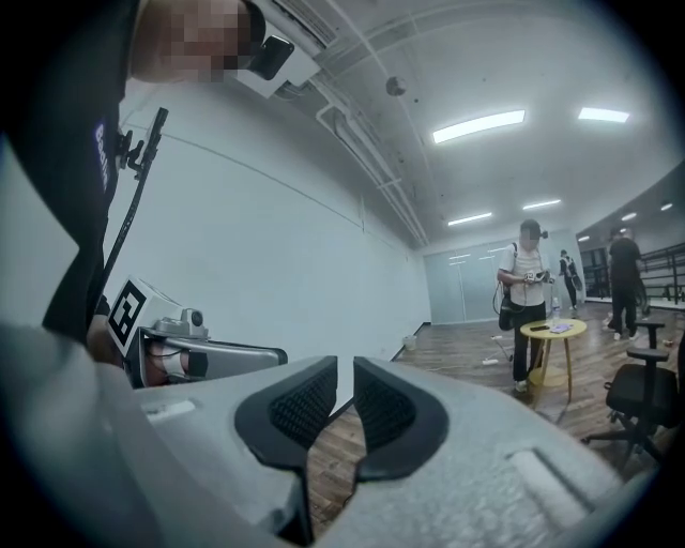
### Need the farther of the point at (456, 310) and the point at (392, 245) from the camera. Reply in plain English.
The point at (456, 310) is deeper.

### How far does the point at (307, 177) lie from the point of view of this shot? Reply in plain English.
About 1.44 m.

### Quick one: depth of the point at (305, 282)? Reply in plain English.
It's about 1.26 m away.

### I want the one farther from the camera, the point at (484, 263) or the point at (331, 259). Reply in plain English.
I think the point at (484, 263).

